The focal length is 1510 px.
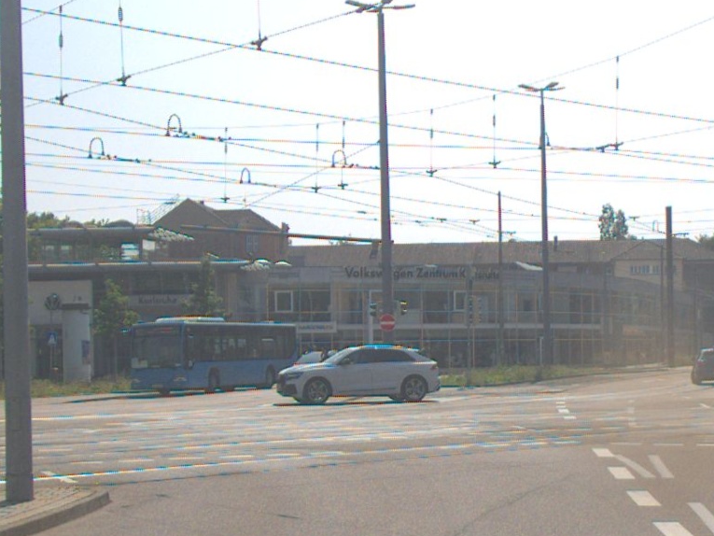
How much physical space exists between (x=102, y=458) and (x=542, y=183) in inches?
2241

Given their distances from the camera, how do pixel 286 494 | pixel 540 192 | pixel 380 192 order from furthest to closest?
pixel 540 192
pixel 380 192
pixel 286 494

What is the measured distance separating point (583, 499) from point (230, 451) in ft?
28.0

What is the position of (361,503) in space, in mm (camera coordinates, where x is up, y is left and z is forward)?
(-2333, -47, 15628)

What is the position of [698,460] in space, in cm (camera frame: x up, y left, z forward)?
(-253, -470, 2039)

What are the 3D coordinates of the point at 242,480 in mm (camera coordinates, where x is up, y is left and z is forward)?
(-2416, 1370, 18070)

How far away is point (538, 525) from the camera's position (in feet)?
45.1

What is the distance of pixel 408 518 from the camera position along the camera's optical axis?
46.8 ft

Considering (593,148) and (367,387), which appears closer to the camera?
(593,148)

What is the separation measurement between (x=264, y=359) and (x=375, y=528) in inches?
2194

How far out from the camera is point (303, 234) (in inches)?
2252

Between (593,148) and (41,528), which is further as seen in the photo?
(593,148)

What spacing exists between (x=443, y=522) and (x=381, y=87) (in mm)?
43489

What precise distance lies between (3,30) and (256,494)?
5.28m

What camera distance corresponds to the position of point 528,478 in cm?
1821

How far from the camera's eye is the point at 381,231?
5617cm

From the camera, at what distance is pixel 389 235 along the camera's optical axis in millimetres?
56158

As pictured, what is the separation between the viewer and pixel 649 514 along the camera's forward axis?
1468cm

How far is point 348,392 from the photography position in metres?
45.2

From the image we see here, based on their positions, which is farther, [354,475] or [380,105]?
[380,105]

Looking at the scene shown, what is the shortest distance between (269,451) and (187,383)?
128ft

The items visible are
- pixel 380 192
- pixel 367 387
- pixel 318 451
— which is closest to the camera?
pixel 318 451

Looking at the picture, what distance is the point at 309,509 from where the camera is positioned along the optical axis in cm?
1511
